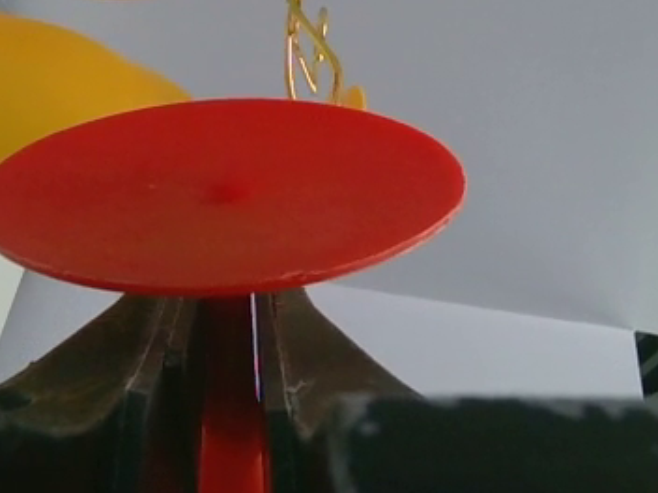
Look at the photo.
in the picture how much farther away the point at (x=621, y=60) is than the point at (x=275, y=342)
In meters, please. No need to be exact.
0.68 meters
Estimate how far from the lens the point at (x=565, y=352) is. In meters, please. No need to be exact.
1.17 meters
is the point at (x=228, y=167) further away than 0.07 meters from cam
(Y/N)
Y
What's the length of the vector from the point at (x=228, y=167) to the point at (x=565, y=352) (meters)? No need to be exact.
1.13 meters
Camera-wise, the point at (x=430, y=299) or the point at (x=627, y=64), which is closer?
the point at (x=627, y=64)
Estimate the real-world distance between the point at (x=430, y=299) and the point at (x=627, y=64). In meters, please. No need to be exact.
0.51 meters
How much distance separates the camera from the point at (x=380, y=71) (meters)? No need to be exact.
0.81 meters
